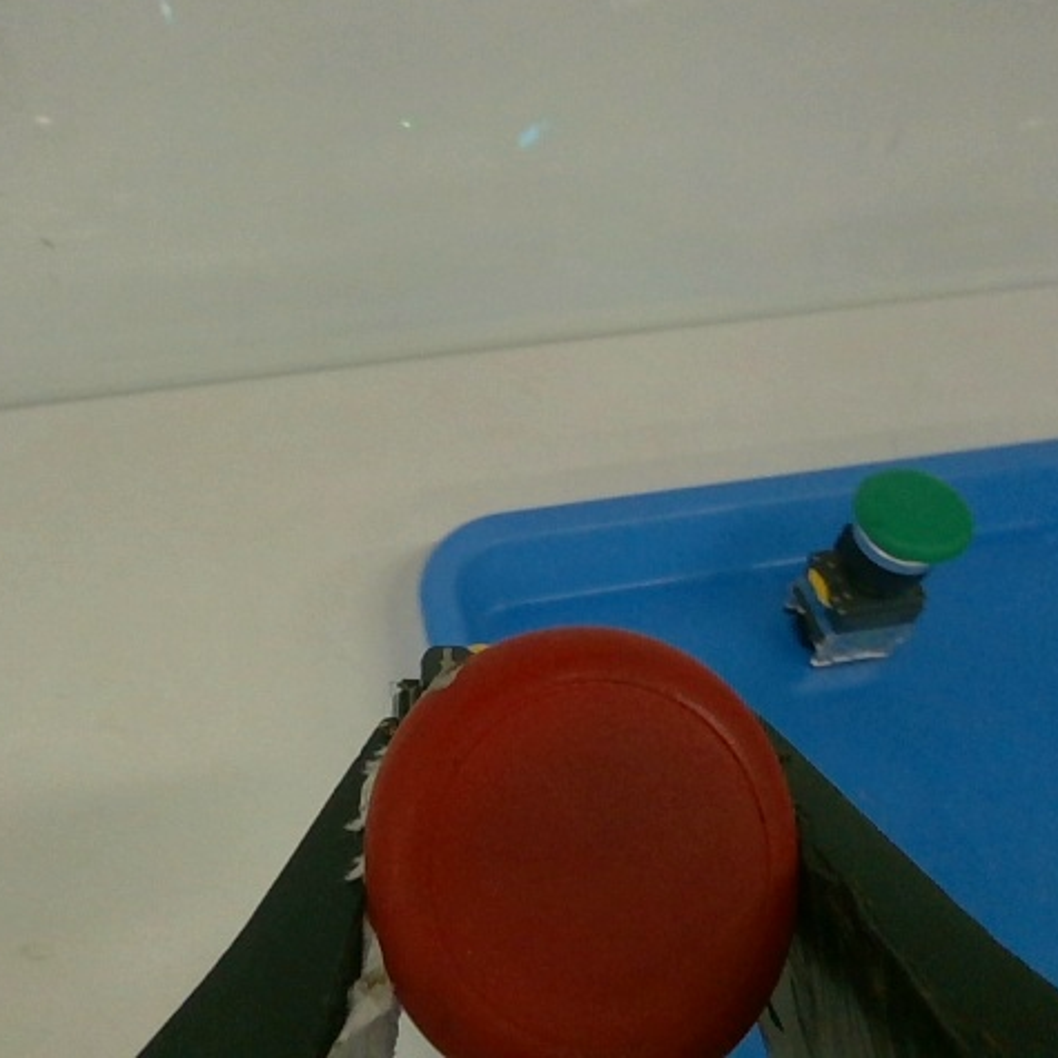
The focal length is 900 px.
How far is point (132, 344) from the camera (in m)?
0.434
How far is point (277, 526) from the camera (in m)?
0.376
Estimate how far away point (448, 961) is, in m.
0.066
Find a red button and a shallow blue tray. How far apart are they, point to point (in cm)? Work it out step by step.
Red button: pixel (584, 856), depth ≈ 7.0 cm
Shallow blue tray: pixel (1010, 747), depth ≈ 32.4 cm
Gap across the image ≈ 18.8 cm
Depth gap = 32.4 - 7.0 = 25.4 cm
Straight-line distance = √(gap across the image² + depth gap²) = √(18.8² + 25.4²) = 31.6 cm
